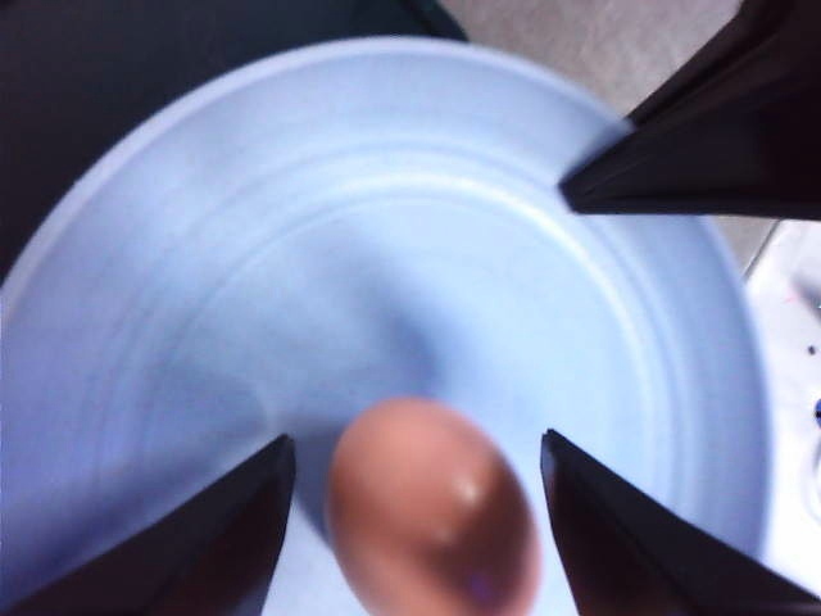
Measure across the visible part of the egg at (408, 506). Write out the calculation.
Real span ≈ 4.3 cm
Edge pixels: (326, 506), (527, 506)
Span in the image = 527 − 326 = 201 px
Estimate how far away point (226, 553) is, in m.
0.09
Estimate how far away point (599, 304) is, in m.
0.18
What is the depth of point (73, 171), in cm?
23.9
